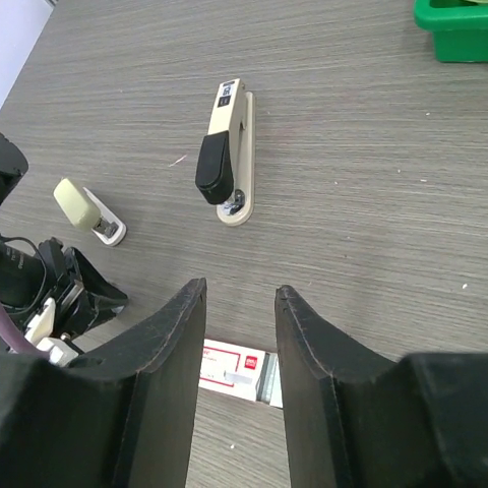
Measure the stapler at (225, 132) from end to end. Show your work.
Real size: about 14.6 cm
Edge pixels: (223, 223), (227, 81)
Size in the image = sqrt((227 - 223)^2 + (223 - 81)^2) = 142 px
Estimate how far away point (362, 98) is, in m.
0.37
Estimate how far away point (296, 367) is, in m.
0.08
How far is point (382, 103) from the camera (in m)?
0.36
